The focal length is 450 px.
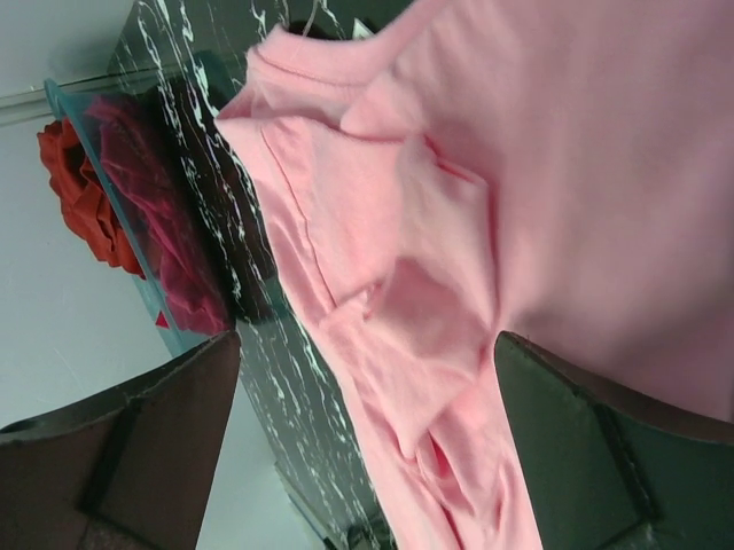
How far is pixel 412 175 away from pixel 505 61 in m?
0.04

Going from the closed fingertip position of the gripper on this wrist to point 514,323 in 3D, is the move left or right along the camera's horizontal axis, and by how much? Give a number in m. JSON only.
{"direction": "right", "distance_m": 0.052}

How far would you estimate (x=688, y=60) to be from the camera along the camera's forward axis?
0.09 m

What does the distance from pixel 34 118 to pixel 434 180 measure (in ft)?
2.15

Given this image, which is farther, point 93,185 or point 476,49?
point 93,185

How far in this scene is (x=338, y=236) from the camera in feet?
0.69

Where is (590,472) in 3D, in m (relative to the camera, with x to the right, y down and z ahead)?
(0.042, 0.037, 0.085)

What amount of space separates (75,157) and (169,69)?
7.51 inches

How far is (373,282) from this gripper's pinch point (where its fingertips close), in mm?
61

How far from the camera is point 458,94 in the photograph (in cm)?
13.8

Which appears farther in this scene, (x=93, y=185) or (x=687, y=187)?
(x=93, y=185)

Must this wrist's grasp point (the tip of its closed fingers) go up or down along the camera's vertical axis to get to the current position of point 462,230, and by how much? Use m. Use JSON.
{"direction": "up", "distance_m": 0.035}

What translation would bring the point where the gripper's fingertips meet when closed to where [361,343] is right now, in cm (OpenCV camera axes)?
(-0.3, 1.4, 8.6)

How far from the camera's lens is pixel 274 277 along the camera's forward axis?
1.217ft

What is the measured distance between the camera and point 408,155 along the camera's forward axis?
15.0 cm

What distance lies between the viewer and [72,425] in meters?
0.07

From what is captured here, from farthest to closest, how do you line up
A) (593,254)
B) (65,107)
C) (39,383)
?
1. (39,383)
2. (65,107)
3. (593,254)

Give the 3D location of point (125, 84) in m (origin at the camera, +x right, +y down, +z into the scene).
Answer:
(-0.285, -0.227, 0.515)

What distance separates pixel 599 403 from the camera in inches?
3.30

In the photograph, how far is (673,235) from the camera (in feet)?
0.34

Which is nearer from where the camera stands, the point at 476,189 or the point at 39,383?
the point at 476,189

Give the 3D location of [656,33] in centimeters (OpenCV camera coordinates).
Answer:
(5.8, -5.0, 9.1)

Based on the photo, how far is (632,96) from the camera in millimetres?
99

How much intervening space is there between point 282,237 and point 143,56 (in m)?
0.28

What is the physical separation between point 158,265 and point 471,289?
40.6 centimetres

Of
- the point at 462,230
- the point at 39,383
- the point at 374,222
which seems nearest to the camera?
the point at 462,230

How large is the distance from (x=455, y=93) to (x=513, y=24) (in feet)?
0.09
